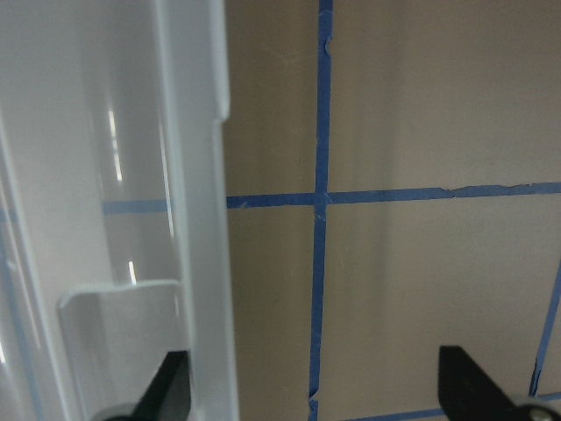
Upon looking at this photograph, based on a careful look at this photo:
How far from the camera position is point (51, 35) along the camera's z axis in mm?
262

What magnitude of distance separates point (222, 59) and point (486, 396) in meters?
0.25

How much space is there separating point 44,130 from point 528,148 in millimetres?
375

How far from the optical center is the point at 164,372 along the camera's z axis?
0.13m

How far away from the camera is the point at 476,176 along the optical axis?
0.34 metres

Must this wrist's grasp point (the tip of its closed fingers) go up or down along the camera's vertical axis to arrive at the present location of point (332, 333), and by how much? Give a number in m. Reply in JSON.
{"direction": "down", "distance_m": 0.055}

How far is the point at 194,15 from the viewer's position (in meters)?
0.27

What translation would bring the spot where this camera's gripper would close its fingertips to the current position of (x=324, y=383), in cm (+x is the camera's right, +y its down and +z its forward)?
(2.6, 10.8, 22.6)

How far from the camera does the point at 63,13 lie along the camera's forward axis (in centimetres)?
26.0

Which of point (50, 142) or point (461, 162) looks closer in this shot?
point (50, 142)

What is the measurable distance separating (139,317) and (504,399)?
28.5 cm

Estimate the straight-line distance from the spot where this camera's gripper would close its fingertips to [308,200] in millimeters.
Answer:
178

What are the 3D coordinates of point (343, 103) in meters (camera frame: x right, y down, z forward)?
(0.043, -0.079, 0.304)

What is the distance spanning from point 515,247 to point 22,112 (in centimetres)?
41.2

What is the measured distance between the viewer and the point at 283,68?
0.29 meters

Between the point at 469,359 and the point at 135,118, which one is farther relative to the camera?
the point at 135,118

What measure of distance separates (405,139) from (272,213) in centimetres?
12.1

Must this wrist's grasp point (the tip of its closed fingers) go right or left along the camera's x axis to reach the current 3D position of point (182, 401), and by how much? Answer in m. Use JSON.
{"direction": "left", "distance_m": 0.045}

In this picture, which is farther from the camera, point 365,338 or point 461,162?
point 365,338

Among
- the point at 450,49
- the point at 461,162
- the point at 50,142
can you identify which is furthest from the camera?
the point at 461,162

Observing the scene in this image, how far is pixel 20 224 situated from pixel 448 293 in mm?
360

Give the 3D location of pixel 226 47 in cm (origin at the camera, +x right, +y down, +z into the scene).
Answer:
(-4.1, -11.1, 28.0)

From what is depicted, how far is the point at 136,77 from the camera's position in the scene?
0.28m

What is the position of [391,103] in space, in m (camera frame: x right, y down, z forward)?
(0.081, -0.079, 0.310)

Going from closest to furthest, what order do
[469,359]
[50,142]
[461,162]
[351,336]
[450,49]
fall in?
1. [469,359]
2. [50,142]
3. [450,49]
4. [461,162]
5. [351,336]

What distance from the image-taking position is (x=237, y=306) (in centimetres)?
34.6

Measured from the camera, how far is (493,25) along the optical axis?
0.30 meters
